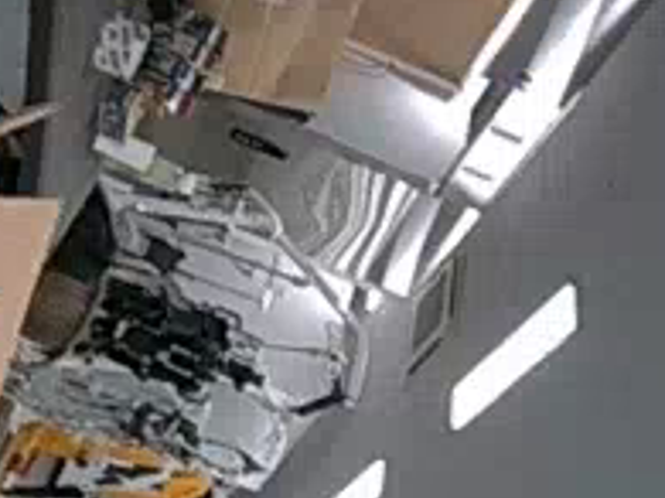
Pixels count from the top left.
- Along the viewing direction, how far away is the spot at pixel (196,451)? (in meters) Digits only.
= 4.003
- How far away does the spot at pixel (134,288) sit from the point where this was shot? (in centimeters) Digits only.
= 289.4
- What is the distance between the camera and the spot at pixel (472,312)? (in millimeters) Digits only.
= 4966
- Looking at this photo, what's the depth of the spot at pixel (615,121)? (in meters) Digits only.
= 3.998
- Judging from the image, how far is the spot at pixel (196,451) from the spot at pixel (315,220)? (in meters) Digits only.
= 1.851
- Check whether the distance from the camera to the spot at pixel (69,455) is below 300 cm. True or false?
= False.
